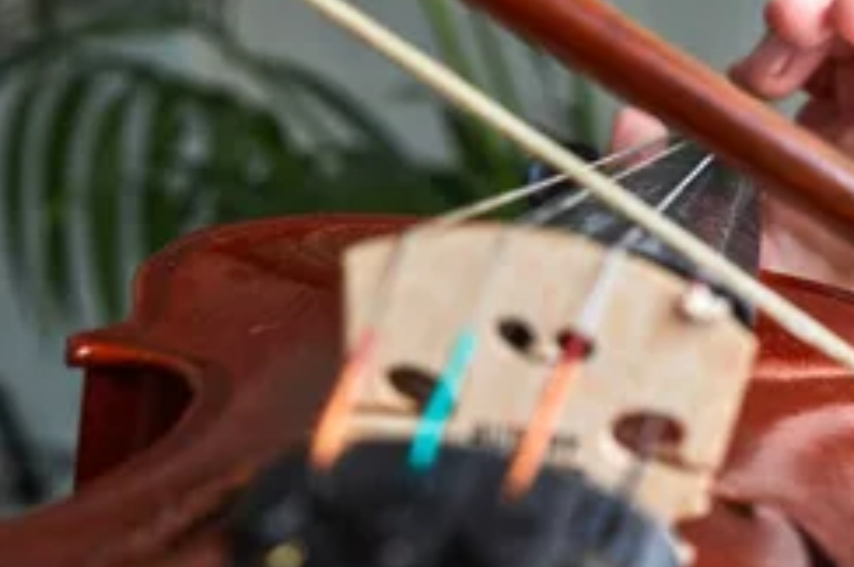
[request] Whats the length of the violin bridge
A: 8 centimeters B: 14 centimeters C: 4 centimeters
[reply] C
